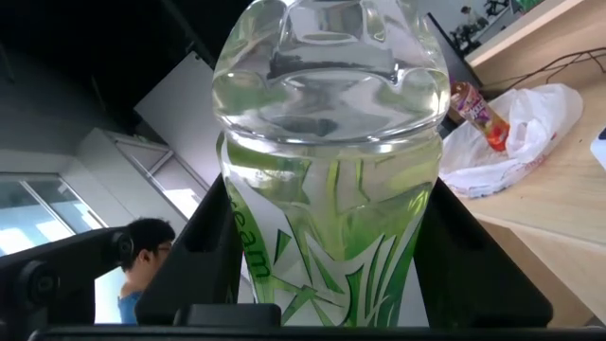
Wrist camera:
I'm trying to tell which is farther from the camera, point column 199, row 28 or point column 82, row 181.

Point column 199, row 28.

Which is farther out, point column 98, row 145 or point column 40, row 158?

Point column 98, row 145.

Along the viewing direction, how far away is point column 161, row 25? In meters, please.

About 2.95 m.

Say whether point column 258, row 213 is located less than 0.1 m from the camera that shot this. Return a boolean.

True

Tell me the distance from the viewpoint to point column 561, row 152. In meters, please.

About 0.54 m.

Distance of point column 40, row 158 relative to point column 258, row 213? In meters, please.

About 2.31 m.

